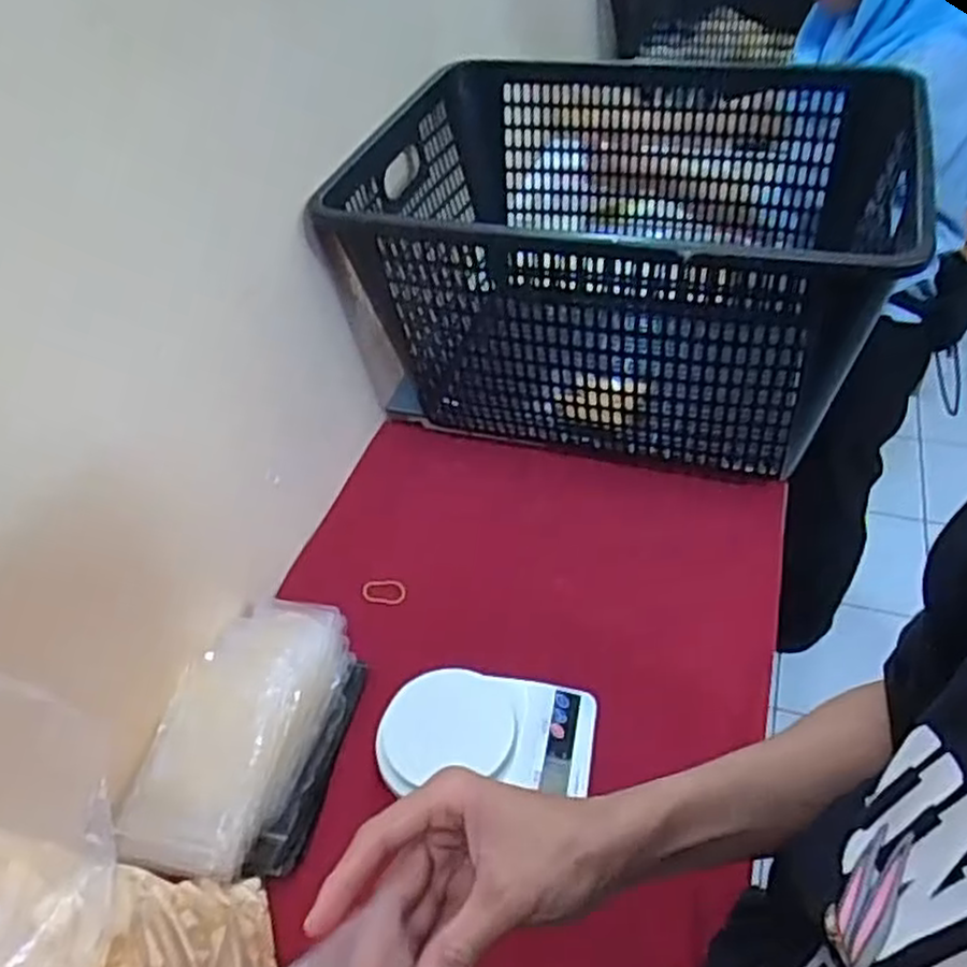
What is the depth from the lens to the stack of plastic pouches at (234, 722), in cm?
71.3
